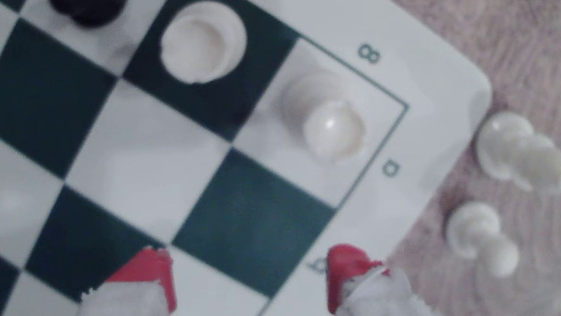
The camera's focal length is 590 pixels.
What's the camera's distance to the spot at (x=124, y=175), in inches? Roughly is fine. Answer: 7 in.
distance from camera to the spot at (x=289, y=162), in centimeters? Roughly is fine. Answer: 17 cm.
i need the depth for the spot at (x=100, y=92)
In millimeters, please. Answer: 160 mm.
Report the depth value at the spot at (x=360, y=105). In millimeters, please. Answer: 165 mm.
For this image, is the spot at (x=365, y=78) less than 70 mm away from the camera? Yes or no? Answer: No.
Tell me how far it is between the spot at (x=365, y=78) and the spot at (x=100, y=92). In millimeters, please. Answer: 76 mm.
